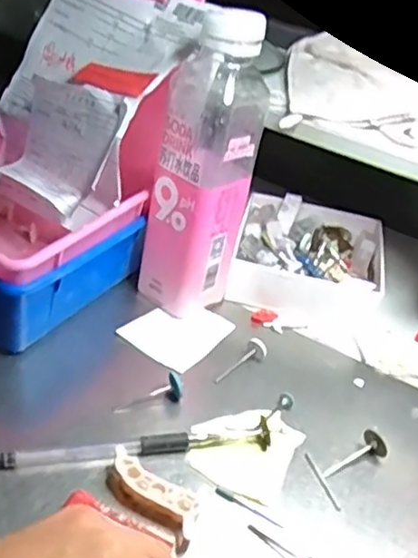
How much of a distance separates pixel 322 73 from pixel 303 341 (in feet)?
0.780

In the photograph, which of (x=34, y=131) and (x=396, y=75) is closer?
(x=34, y=131)

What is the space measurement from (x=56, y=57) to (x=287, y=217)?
0.244 meters

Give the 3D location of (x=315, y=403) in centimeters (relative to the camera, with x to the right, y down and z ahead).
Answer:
(7.5, 8.9, 46.4)

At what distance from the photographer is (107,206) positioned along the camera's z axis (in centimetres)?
47.4

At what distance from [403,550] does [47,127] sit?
0.378 metres

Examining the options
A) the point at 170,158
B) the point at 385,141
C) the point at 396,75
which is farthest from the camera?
the point at 396,75

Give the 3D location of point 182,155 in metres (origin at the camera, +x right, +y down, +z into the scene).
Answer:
(-0.018, -0.085, 0.457)

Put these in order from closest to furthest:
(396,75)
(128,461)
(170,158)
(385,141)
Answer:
(128,461), (170,158), (385,141), (396,75)

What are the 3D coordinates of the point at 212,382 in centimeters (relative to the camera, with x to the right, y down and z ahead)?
(0.2, 7.4, 46.2)

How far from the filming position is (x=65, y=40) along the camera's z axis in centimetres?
52.3

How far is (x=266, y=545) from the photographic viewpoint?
0.359 metres

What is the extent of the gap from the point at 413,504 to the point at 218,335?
0.613 ft

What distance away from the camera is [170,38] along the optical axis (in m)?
0.483

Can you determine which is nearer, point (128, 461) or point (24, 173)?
point (128, 461)

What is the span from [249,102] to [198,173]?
5.8 centimetres

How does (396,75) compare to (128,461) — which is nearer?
(128,461)

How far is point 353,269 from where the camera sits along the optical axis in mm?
594

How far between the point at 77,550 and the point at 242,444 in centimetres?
18.6

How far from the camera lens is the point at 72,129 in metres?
0.478

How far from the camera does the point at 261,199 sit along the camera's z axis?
2.054ft

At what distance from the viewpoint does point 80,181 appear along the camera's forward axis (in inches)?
18.54

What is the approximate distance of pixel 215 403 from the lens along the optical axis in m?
0.449
